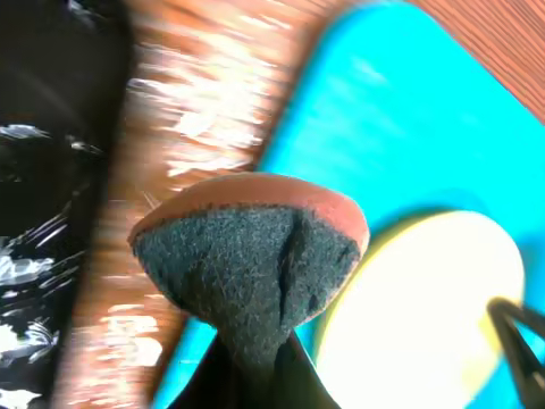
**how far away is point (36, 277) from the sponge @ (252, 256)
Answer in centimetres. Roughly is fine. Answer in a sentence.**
distance from the sponge @ (252, 256) to point (36, 277) is roughly 14 centimetres

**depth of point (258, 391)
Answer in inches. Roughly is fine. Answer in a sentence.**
Seen from the camera, point (258, 391) lies at a depth of 3 inches.

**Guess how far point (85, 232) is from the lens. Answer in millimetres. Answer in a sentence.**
From the lens, point (85, 232) is about 168 millimetres away.

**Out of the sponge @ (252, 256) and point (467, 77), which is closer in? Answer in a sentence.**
Of the sponge @ (252, 256) and point (467, 77), nearest the camera position is the sponge @ (252, 256).

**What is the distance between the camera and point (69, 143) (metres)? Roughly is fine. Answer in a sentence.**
The range from the camera to point (69, 143) is 0.16 metres.

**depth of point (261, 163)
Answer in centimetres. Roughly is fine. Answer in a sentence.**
Seen from the camera, point (261, 163) lies at a depth of 20 centimetres.

